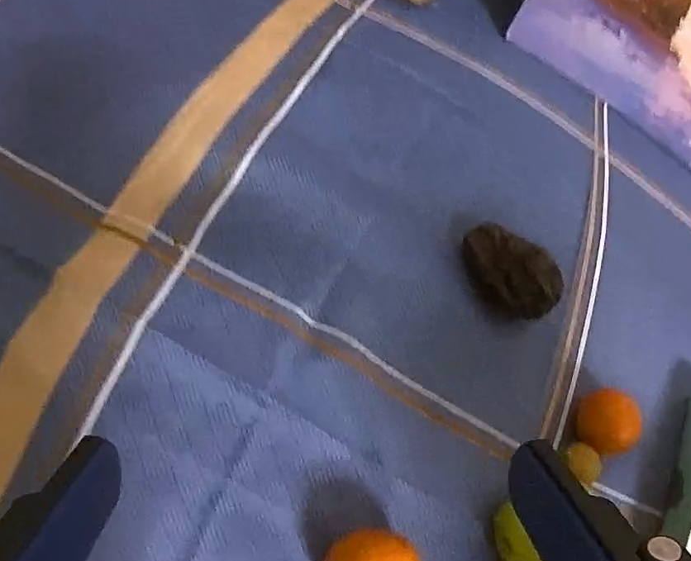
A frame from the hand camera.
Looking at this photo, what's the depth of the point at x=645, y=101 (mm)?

Estimated at 343 millimeters.

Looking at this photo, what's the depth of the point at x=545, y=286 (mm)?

Estimated at 229 millimeters.

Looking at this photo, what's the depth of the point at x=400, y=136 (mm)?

Estimated at 273 millimeters.

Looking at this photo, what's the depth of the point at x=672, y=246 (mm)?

Estimated at 308 millimeters.

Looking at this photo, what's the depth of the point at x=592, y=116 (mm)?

Estimated at 342 millimeters.

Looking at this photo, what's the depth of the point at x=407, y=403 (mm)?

Estimated at 215 millimeters.

